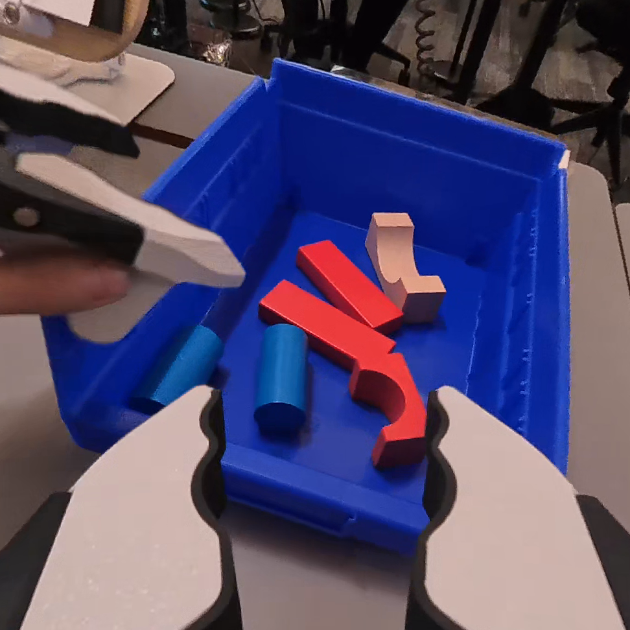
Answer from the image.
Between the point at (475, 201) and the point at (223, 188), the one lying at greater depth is the point at (475, 201).
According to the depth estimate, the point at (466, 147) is 40.0cm from the camera.
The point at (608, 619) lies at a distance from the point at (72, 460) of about 27.2cm.
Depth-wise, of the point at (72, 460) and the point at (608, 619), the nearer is the point at (608, 619).
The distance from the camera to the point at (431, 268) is 43.2cm.
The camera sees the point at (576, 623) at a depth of 6.2cm.
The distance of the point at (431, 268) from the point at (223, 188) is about 17.7cm.
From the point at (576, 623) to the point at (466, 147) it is 37.9cm.
